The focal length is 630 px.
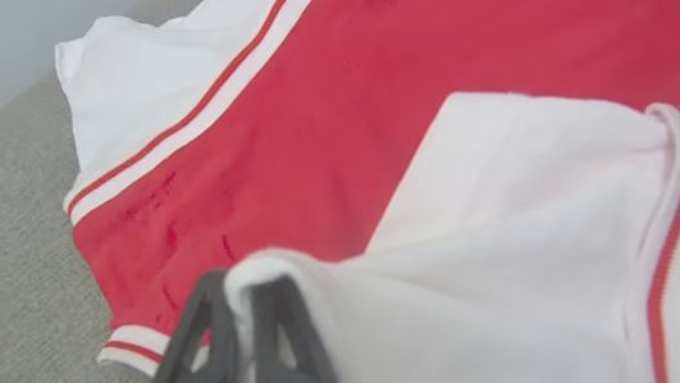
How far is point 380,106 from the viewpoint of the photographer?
256 mm

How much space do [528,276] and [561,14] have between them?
0.12m

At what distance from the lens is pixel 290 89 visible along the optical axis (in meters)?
0.27

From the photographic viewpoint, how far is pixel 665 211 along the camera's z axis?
20.9 centimetres

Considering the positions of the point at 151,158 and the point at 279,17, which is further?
the point at 279,17

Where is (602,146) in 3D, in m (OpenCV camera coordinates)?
(0.090, -0.015, 0.227)

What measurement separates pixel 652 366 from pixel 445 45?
149mm

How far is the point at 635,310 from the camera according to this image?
19.3 cm

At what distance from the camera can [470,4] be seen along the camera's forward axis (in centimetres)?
28.4

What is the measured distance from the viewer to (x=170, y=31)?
0.32 metres

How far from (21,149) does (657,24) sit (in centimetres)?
29.1

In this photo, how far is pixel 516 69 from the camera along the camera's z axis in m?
0.26

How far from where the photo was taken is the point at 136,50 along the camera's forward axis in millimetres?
309

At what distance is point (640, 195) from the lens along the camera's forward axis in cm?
21.4

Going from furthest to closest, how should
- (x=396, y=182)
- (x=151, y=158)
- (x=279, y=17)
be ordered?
(x=279, y=17) → (x=151, y=158) → (x=396, y=182)

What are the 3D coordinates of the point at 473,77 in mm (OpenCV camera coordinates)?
(52, -44, 259)

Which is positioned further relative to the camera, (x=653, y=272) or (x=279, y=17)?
(x=279, y=17)

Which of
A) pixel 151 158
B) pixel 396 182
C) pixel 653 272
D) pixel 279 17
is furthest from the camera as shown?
pixel 279 17

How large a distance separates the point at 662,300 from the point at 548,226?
0.128 feet

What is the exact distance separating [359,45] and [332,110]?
0.124 feet

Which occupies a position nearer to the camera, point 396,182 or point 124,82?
point 396,182

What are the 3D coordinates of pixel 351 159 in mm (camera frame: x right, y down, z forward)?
(4, -12, 242)

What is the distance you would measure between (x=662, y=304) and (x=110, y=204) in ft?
0.65
